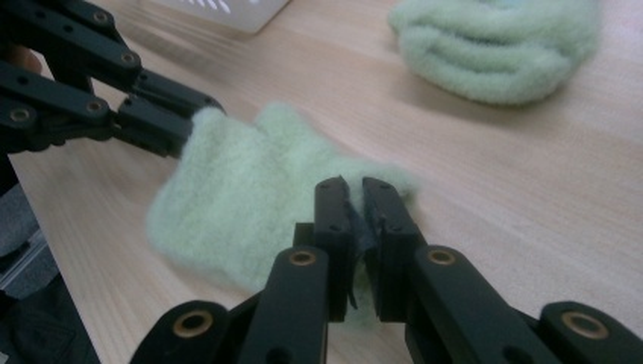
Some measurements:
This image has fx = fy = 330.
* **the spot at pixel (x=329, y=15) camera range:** 8 inches.
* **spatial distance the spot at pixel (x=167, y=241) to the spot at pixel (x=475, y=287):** 4 inches.
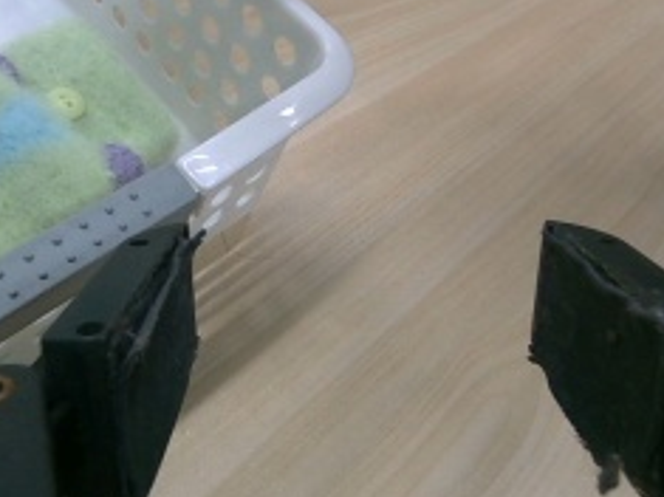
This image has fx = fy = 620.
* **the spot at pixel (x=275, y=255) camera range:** 9 inches.
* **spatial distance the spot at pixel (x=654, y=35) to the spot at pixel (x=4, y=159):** 15 inches.
